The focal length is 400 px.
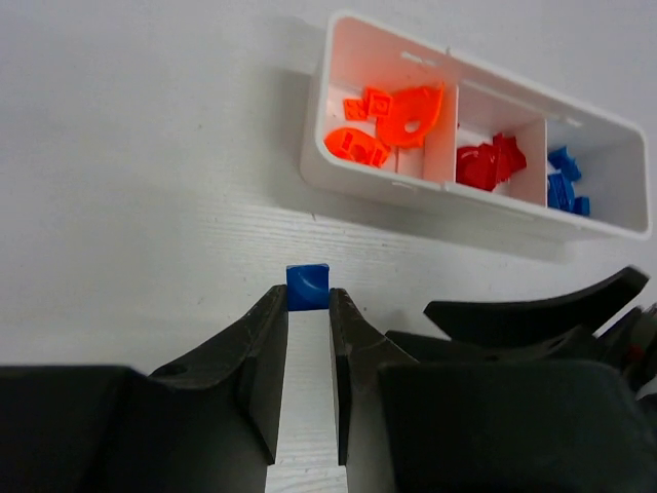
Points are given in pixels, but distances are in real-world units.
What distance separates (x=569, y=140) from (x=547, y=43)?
0.121 metres

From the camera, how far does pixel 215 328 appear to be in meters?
0.242

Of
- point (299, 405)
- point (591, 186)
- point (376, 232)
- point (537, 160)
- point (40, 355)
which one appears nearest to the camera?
point (40, 355)

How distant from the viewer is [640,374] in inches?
5.83

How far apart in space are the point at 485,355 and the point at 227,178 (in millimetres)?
182

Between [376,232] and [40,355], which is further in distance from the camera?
[376,232]

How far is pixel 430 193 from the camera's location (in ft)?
0.823

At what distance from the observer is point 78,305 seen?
0.712ft

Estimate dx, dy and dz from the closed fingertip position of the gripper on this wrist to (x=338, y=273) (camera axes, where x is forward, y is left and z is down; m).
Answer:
(0.127, -0.011, -0.002)

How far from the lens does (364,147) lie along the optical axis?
28.2 centimetres

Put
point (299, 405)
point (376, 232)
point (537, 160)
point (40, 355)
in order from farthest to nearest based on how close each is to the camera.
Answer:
point (537, 160)
point (376, 232)
point (299, 405)
point (40, 355)

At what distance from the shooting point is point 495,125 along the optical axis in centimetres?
33.0

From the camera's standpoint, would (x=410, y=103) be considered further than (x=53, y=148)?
Yes

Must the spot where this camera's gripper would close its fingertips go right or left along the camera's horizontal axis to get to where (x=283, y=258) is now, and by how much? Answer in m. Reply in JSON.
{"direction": "left", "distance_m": 0.025}

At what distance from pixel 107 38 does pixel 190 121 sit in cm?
6.7

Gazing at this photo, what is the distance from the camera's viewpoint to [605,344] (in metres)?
0.152

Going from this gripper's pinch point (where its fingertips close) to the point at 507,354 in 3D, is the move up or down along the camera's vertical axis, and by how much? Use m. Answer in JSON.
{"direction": "down", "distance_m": 0.028}

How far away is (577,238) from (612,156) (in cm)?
7.9

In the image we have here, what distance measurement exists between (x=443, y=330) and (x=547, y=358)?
4.81 inches

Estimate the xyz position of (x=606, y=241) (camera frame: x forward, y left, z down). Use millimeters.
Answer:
(385, -266, -10)

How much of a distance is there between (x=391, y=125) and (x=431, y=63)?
1.99 inches

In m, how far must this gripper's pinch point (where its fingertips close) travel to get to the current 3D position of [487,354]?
0.091

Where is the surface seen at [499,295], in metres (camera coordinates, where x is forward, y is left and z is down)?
(0.327, -0.138, 0.035)

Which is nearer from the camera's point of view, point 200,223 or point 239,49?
point 200,223

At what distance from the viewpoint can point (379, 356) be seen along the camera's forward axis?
0.272ft

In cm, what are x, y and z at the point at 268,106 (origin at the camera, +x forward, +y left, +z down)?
(27.4, 4.3, -10.0)

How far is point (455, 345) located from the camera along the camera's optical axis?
206 millimetres
